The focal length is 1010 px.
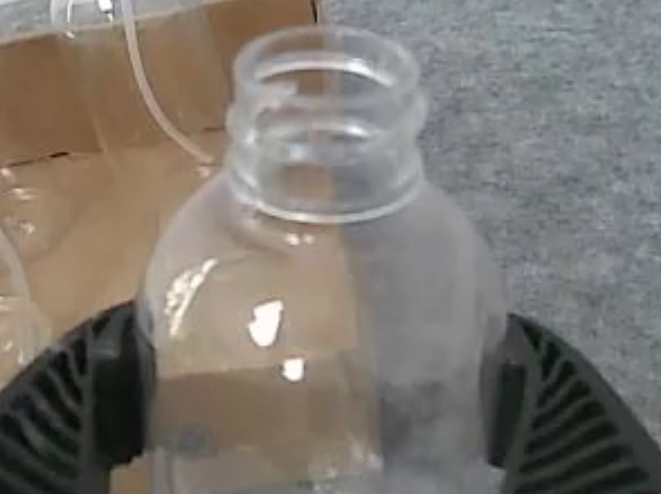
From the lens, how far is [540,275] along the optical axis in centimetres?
29.7

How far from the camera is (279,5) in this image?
33.2 cm

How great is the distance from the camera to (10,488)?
0.317ft

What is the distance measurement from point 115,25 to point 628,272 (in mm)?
163

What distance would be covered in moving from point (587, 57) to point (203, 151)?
0.473ft

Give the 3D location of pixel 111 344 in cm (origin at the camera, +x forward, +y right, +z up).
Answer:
(11.9, -2.5, -1.1)

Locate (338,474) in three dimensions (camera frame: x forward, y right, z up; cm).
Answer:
(12.3, 0.1, -2.7)

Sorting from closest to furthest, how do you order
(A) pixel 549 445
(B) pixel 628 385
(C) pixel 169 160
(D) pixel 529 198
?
(A) pixel 549 445 < (B) pixel 628 385 < (D) pixel 529 198 < (C) pixel 169 160

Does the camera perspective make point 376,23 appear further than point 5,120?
Yes

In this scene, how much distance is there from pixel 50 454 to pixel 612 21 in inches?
12.76

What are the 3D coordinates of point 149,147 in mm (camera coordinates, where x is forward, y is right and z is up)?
(357, -64, 35)

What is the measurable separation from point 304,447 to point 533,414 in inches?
1.09

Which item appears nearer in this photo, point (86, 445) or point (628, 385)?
point (86, 445)

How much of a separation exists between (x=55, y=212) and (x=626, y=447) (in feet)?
0.931

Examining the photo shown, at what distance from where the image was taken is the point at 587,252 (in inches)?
11.81

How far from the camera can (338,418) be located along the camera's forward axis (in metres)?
0.119

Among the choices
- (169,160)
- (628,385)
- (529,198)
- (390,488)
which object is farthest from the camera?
(169,160)

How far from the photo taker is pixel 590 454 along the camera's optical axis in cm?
10.1

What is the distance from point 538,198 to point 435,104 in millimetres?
63

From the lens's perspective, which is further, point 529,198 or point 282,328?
point 529,198

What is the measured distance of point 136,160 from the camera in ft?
1.192

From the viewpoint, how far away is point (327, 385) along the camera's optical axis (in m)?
0.116

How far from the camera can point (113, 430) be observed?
4.66 inches
